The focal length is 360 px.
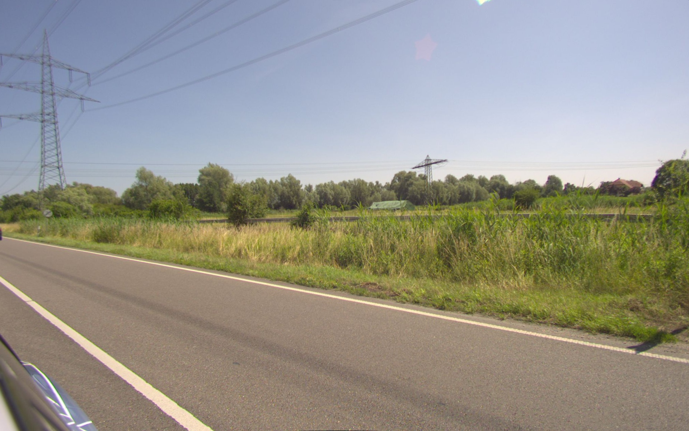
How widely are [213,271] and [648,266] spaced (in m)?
9.73

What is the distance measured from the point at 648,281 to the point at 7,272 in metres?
15.7

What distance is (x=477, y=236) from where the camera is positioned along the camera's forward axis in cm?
905

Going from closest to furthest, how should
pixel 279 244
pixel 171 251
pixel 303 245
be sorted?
pixel 303 245, pixel 279 244, pixel 171 251

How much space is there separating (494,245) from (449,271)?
46.9 inches

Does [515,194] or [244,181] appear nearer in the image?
[244,181]

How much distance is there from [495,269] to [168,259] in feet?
35.1

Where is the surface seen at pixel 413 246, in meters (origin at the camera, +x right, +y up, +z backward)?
(1.98, -0.84, -9.57)

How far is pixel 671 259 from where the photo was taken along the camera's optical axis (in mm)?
6511

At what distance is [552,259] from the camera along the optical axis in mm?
7026

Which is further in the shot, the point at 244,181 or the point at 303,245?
the point at 244,181

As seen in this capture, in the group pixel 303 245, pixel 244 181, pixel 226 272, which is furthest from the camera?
pixel 244 181

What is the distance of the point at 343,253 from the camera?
10.6 m

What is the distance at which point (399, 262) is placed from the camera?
8.95 metres

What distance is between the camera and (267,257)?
12.4 metres

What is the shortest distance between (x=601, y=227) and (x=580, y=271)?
1592 millimetres

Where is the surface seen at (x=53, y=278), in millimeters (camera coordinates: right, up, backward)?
(-7356, -1607, -9214)

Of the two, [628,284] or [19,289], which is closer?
[628,284]

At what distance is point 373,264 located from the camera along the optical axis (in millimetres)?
9055

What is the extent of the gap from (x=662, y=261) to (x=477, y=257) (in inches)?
129

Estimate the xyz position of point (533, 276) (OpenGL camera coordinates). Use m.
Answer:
(3.96, -1.23, -7.30)

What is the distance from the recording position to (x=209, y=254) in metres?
14.3

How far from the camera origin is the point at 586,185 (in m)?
7.00
